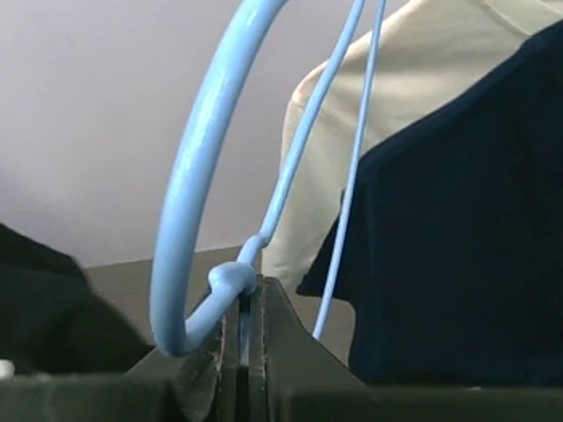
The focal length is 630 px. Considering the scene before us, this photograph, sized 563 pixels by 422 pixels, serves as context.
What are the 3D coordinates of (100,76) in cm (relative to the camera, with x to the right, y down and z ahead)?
(-22.8, -16.9, 78.1)

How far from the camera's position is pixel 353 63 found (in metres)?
0.419

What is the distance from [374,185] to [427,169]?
3.1 centimetres

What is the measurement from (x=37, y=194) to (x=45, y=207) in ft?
0.092

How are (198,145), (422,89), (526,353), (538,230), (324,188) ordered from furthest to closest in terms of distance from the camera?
(526,353) > (324,188) > (422,89) > (538,230) > (198,145)

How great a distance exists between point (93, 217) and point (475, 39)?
0.708 meters

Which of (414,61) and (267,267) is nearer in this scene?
(414,61)

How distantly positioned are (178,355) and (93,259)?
1014 millimetres

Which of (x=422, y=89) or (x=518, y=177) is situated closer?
(x=518, y=177)

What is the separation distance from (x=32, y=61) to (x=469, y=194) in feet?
2.011

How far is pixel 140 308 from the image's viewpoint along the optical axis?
0.952 meters

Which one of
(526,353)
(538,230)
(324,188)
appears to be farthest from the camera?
(526,353)

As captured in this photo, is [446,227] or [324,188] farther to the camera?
[324,188]

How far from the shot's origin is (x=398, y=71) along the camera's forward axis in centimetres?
42.9

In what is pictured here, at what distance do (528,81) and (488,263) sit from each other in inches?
5.33

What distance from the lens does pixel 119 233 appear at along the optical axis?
99.7cm

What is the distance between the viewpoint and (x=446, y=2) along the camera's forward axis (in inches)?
15.79

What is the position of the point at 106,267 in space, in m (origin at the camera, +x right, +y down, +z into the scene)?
(-0.297, 0.095, 1.054)

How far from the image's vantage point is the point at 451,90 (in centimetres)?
44.5

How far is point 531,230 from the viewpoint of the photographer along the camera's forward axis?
1.325 ft

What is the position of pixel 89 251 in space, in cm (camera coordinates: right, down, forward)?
(-32.2, 6.7, 103.9)

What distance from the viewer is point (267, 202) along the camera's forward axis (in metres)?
0.907

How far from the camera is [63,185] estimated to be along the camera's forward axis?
0.933 meters
